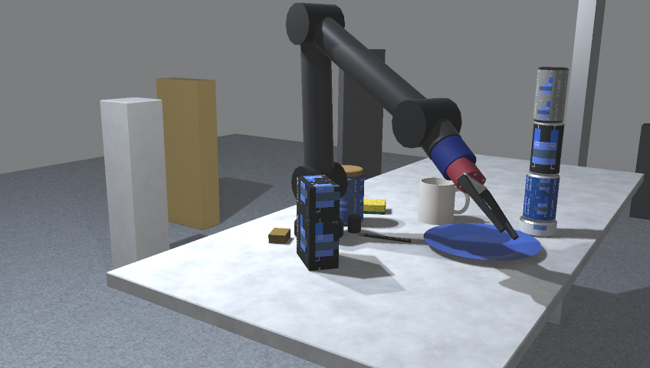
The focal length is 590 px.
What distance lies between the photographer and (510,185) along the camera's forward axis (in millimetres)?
1881

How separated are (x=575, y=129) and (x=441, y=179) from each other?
1.045m

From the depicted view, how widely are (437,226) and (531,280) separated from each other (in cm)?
31.3

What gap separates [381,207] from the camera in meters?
1.542

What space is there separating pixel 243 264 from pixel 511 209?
79.9 cm

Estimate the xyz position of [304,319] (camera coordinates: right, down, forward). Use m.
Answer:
(-0.033, 0.219, 0.955)

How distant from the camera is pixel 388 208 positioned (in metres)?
1.601

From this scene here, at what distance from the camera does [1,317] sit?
2.494 meters

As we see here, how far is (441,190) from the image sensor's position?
4.729ft

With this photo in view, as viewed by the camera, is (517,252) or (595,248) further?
(595,248)

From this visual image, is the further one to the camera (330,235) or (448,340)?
(330,235)

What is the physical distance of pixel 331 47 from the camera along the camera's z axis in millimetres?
1210

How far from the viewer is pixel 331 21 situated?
4.065 ft

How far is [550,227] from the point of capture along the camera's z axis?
53.97 inches

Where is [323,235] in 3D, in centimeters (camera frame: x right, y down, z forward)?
(-0.4, 10.1, 114.7)

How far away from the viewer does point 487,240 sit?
1.340 metres

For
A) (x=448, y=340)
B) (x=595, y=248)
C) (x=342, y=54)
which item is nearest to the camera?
(x=448, y=340)

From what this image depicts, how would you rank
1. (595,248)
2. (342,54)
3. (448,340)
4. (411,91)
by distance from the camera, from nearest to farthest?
(448,340), (411,91), (342,54), (595,248)

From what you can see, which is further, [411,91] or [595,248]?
[595,248]

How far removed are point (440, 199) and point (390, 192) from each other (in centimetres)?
34.0

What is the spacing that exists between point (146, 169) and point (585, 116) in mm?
1873

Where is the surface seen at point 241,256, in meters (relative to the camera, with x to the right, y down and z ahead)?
(-0.176, 0.152, 1.232)

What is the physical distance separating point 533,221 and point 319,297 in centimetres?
61.3
